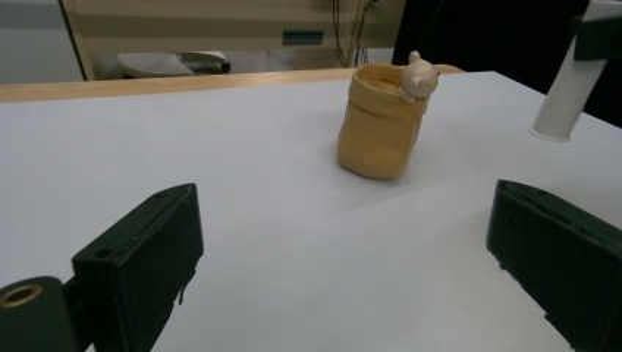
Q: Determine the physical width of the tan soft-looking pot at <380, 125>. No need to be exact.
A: about 6cm
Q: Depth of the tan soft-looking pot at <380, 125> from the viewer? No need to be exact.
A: about 25cm
